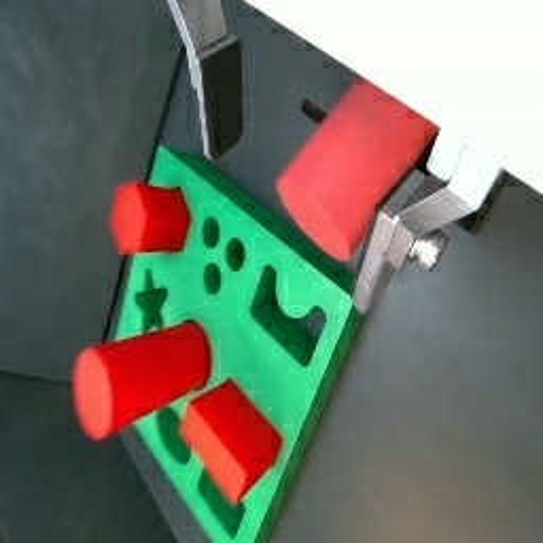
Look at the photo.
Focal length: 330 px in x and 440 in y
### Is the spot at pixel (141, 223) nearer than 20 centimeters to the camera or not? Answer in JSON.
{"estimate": false}

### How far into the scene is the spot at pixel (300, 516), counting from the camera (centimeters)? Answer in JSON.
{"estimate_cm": 32.2}

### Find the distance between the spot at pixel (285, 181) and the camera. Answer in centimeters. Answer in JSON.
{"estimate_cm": 18.2}

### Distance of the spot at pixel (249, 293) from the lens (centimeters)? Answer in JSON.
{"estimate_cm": 28.2}

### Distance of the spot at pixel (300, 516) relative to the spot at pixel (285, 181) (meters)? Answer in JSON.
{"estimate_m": 0.258}

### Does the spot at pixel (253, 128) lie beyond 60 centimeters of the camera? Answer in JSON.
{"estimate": false}

